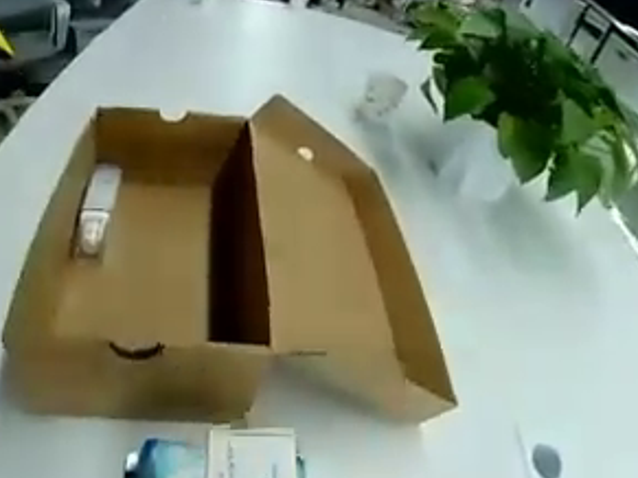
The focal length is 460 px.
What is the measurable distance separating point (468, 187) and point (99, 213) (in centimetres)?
52.1

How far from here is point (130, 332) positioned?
1.068 ft

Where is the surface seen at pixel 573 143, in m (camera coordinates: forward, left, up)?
(0.539, -0.329, 0.148)

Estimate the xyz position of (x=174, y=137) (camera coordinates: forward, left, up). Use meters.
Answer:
(0.452, 0.140, 0.110)

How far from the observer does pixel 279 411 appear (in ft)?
1.044

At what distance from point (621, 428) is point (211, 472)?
54.0 cm

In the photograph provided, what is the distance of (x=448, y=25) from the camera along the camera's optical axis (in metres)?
0.615

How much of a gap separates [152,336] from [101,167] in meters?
0.205

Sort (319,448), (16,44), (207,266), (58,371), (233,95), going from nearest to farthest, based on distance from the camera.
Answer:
(58,371) → (319,448) → (207,266) → (233,95) → (16,44)

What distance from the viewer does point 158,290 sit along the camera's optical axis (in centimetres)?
36.6

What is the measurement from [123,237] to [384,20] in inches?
217.78

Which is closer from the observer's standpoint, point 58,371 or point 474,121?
point 58,371

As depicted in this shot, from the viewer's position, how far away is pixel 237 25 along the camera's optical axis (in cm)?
111.8

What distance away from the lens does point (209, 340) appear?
34.3 cm

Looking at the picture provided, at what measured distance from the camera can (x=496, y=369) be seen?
43.2 cm

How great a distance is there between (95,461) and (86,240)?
0.194 m

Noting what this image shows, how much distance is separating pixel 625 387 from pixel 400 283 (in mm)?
380

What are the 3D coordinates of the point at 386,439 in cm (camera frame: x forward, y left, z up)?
(32.9, -5.5, -15.1)

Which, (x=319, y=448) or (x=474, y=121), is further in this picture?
(x=474, y=121)

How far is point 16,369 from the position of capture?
0.722 feet

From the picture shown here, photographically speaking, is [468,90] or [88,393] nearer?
[88,393]

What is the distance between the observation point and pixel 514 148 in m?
0.559

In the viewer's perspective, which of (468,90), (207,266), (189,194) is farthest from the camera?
(468,90)
